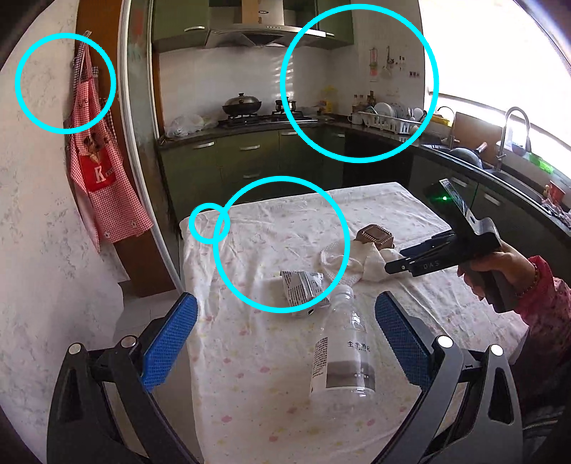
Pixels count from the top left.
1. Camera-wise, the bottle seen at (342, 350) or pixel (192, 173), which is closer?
the bottle seen at (342, 350)
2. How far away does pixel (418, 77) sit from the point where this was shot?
around 1.11 m
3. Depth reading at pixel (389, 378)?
around 0.20 m
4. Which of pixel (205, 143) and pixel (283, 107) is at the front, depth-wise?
pixel (205, 143)
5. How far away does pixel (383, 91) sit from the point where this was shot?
around 1.46 m
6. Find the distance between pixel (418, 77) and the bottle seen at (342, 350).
around 1.88 m
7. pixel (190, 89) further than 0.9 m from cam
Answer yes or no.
yes
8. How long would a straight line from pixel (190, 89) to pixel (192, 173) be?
around 0.84 m
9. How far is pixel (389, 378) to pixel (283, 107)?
around 1.92 m
